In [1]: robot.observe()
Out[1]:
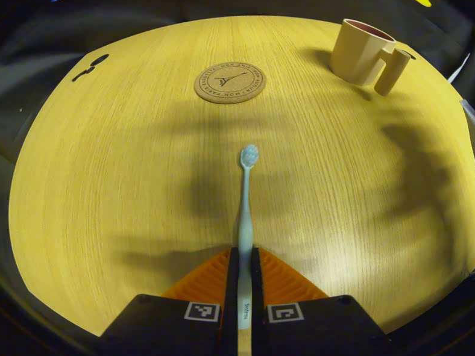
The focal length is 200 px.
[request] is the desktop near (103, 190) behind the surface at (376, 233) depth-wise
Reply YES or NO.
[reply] YES.
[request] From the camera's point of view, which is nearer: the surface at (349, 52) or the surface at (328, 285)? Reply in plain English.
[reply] Comparing the surface at (349, 52) and the surface at (328, 285), the smaller distance from the camera belongs to the surface at (328, 285).
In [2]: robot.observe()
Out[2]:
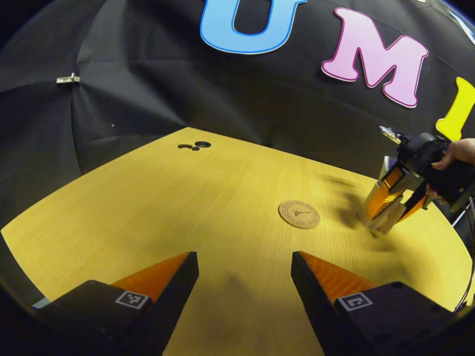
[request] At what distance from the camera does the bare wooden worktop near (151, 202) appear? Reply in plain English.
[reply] The image puts the bare wooden worktop near (151, 202) at a depth of 32 cm.
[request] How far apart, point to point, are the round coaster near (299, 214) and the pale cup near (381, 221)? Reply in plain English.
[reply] The segment joining the round coaster near (299, 214) and the pale cup near (381, 221) has a length of 19 cm.
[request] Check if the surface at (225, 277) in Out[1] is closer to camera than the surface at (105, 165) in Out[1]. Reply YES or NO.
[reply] YES.
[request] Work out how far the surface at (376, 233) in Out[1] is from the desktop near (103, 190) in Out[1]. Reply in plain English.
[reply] As the crow flies, the surface at (376, 233) in Out[1] to the desktop near (103, 190) in Out[1] is 28 cm.
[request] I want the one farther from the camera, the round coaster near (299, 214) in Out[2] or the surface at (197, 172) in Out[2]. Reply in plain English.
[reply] Of the round coaster near (299, 214) in Out[2] and the surface at (197, 172) in Out[2], the camera is farther from the surface at (197, 172) in Out[2].
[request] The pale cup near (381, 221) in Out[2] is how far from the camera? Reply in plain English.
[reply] The distance from the camera to the pale cup near (381, 221) in Out[2] is 31 cm.
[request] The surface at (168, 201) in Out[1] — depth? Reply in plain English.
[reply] The surface at (168, 201) in Out[1] is at a depth of 17 cm.
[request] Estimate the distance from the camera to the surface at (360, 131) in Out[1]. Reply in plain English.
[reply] From the look of it, the surface at (360, 131) in Out[1] is 18 cm from the camera.
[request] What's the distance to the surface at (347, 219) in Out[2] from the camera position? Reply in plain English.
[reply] Relative to the camera, the surface at (347, 219) in Out[2] sits at a depth of 37 cm.
